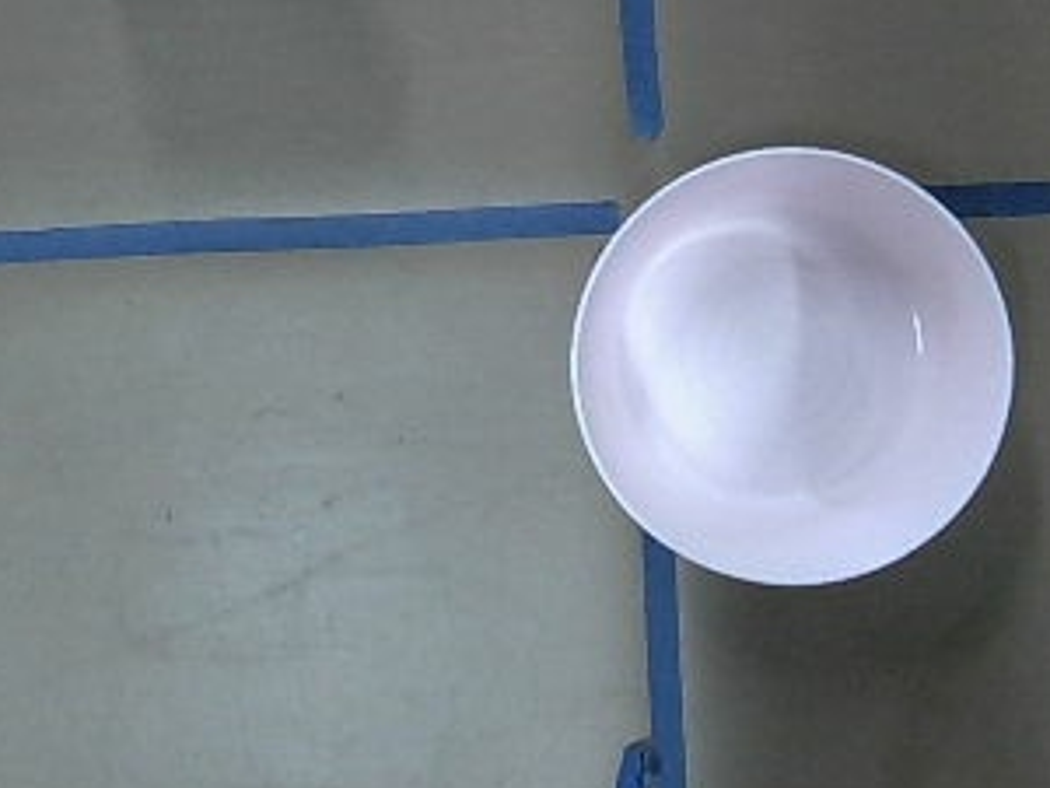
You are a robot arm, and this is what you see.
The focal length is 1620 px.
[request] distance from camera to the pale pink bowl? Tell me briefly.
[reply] 48 centimeters, roughly.
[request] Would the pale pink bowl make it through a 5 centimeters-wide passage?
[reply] No.
